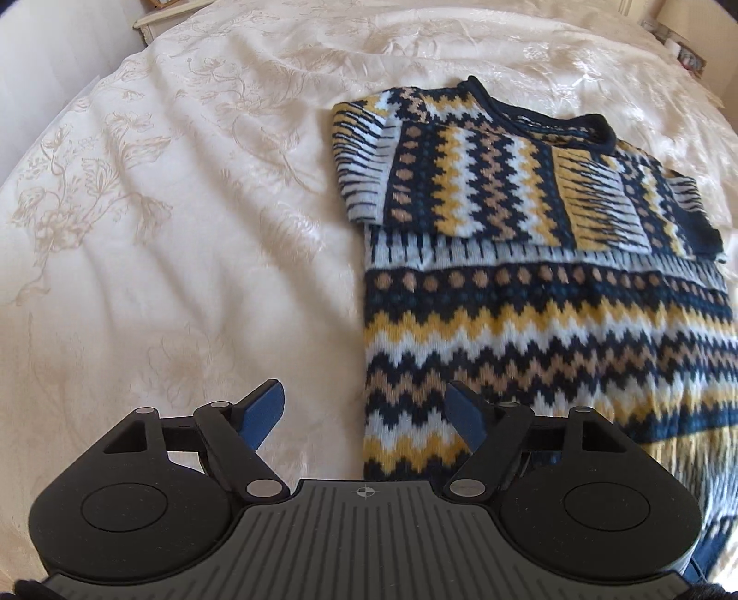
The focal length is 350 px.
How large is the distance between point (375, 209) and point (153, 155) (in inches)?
8.48

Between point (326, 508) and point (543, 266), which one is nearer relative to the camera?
point (326, 508)

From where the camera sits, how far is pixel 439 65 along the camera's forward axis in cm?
31.0

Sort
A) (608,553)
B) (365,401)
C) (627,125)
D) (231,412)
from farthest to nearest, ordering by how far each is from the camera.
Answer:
(627,125), (365,401), (231,412), (608,553)

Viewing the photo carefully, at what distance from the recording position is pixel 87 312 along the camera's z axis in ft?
0.65

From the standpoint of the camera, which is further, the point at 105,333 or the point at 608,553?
the point at 105,333

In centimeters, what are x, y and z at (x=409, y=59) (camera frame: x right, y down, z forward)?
(5.0, -28.2, 31.2)

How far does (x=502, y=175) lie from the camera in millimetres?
251

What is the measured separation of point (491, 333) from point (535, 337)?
31mm

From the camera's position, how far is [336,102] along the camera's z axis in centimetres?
28.6

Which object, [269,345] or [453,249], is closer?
[269,345]

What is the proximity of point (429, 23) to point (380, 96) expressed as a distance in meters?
0.33

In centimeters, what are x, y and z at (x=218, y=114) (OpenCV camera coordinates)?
(-15.1, -20.1, 29.1)

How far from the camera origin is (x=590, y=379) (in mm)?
183

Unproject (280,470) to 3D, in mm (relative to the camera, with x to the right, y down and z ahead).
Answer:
(-46, 86, 167)

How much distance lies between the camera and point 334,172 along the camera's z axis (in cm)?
25.3

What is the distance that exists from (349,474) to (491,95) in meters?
0.39

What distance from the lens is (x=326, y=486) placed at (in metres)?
0.06

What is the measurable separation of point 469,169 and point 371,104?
0.373ft

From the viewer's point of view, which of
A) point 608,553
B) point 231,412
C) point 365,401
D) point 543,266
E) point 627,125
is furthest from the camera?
point 627,125

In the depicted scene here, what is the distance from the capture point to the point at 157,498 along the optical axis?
0.05 metres

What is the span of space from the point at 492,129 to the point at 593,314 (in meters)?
0.20

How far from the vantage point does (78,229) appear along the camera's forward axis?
0.22 meters
